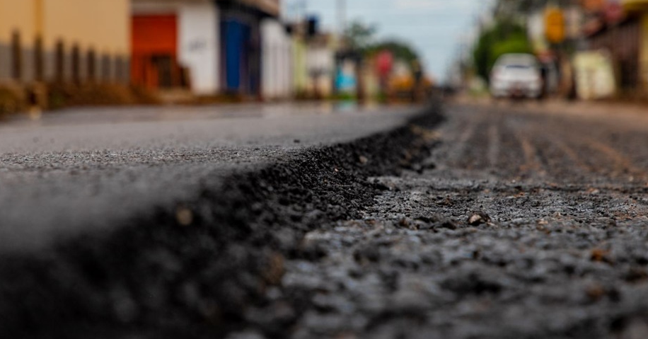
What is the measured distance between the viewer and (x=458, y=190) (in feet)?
16.3

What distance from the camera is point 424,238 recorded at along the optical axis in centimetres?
320

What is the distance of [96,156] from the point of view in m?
4.54

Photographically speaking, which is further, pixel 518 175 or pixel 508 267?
pixel 518 175

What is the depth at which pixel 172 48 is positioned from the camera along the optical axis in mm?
37414

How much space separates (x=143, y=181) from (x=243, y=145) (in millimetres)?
2347

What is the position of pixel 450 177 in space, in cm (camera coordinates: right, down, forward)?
(76, 5, 590)

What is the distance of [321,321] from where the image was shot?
2209 millimetres

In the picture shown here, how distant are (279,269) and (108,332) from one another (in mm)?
810

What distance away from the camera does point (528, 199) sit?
458 centimetres

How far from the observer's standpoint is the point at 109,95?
74.8 ft

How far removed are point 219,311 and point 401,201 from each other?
7.35 ft

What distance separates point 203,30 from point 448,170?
31500 mm

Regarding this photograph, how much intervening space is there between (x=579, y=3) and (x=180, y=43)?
38240 millimetres

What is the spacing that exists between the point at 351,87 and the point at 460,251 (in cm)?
7262

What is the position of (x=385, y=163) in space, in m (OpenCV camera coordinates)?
(0.39, -0.04, 6.21)

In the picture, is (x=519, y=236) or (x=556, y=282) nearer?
(x=556, y=282)

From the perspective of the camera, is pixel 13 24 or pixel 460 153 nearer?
pixel 460 153

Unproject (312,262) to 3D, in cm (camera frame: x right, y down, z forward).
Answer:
(-3, 26, 275)

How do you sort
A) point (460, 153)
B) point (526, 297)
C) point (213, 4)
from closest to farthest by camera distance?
point (526, 297)
point (460, 153)
point (213, 4)

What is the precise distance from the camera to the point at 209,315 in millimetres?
2125

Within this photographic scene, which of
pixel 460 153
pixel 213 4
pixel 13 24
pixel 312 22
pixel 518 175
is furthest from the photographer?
pixel 312 22

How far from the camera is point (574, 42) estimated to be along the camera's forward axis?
2577 inches
